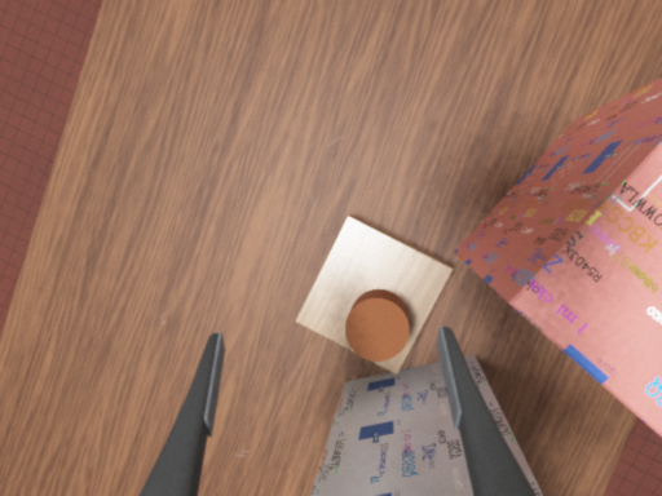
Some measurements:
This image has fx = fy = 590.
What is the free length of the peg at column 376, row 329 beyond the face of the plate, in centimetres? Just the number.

3.2

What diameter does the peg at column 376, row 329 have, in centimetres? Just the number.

3.2

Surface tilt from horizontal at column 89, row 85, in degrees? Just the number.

0

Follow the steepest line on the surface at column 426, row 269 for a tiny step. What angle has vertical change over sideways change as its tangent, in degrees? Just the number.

0

